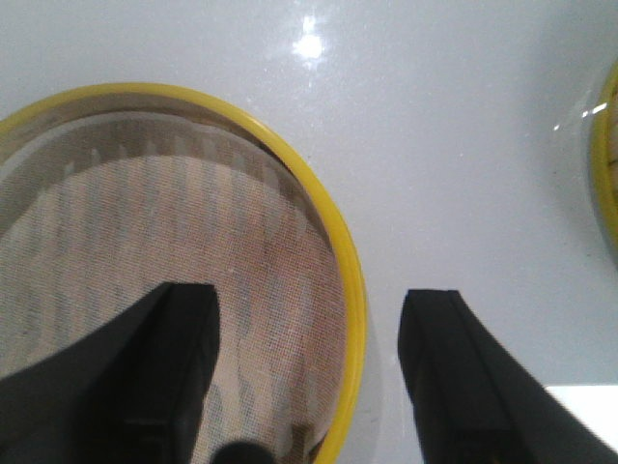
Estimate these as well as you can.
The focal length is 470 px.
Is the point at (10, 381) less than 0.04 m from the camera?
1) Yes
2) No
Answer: 2)
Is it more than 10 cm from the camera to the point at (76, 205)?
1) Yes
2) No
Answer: 1)
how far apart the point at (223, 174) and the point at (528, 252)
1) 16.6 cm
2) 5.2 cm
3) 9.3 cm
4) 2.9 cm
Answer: 1)
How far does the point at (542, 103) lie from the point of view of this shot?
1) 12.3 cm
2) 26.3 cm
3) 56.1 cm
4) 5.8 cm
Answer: 2)
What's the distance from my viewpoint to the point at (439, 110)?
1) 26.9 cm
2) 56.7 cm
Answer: 1)
